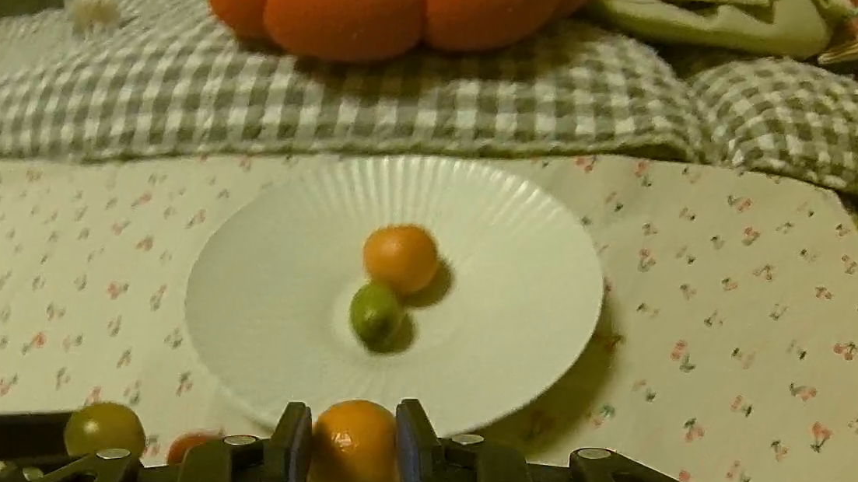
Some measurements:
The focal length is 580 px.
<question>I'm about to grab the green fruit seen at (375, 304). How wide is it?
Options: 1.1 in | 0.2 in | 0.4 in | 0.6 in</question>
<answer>1.1 in</answer>
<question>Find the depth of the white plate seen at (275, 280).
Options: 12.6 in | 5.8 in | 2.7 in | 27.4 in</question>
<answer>12.6 in</answer>
